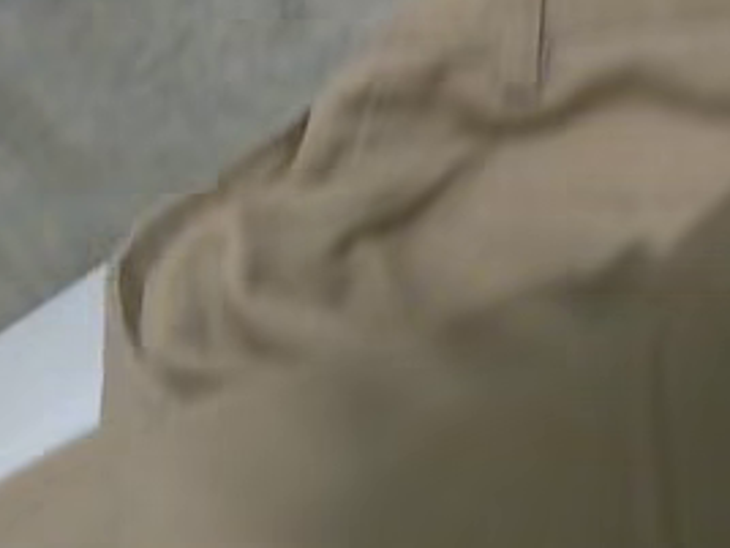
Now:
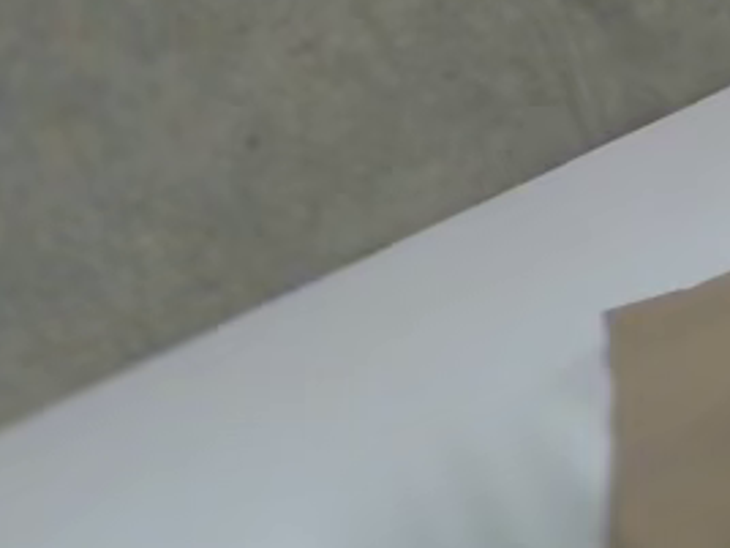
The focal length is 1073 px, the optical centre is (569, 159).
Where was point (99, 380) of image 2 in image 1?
out of view
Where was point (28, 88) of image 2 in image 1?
out of view
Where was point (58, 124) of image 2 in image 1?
out of view
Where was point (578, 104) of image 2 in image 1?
[8, 257]
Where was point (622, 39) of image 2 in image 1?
[50, 169]
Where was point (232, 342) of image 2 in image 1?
out of view
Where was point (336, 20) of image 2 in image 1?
out of view
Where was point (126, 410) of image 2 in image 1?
out of view
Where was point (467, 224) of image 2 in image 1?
out of view
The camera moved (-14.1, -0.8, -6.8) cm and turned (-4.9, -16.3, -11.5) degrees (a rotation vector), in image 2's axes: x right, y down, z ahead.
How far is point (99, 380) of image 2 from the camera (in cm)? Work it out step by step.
Same point in image 1: out of view, so can't triangulate
Depth by eye ≈ 67.5 cm
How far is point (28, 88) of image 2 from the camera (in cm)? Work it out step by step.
Same point in image 1: out of view, so can't triangulate
Depth by eye ≈ 62.8 cm
